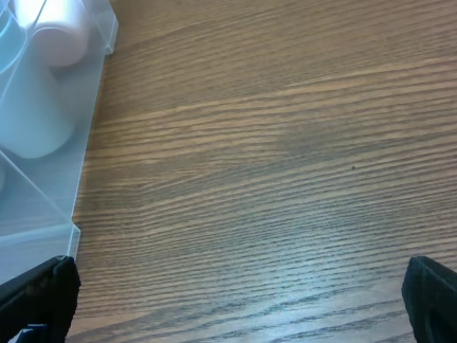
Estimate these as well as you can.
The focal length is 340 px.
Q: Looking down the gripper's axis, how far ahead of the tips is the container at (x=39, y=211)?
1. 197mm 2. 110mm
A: 2
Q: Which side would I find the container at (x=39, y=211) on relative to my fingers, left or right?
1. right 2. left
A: 2
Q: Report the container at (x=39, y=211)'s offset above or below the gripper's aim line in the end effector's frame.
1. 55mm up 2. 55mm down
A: 2
